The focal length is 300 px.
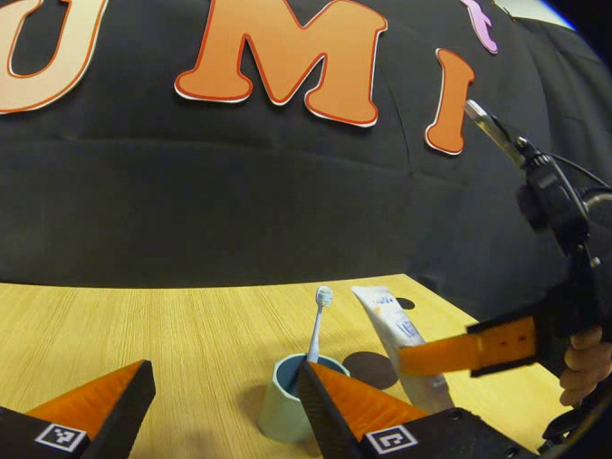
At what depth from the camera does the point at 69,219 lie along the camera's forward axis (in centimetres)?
37.5

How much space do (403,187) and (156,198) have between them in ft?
1.721

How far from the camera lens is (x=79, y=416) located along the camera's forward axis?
60 mm

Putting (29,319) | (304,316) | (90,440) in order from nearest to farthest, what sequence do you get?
(90,440) → (29,319) → (304,316)

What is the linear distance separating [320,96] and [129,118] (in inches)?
12.48

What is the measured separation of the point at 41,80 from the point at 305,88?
43.6cm

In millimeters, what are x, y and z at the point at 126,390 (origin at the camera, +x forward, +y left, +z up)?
(92, 74, -82)

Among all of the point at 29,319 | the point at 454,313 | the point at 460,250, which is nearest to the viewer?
the point at 29,319

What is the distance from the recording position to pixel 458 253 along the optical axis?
90.3cm

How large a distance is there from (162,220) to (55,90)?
1.049ft

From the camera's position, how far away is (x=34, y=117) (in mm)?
269

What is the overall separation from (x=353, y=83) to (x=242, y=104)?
0.706 feet

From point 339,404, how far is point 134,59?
49.8cm

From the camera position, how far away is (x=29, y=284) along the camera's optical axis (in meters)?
0.379

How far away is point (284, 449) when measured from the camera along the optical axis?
23.9 centimetres

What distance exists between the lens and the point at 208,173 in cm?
45.3

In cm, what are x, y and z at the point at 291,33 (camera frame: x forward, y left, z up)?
(38.5, -0.2, 37.1)

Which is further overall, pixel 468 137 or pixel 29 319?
pixel 468 137

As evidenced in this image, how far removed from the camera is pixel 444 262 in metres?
0.892

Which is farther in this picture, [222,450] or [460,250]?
[460,250]

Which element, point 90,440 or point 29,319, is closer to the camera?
point 90,440

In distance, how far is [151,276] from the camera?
0.498m

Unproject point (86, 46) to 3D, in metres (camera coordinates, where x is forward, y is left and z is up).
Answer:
(0.257, 0.296, 0.326)
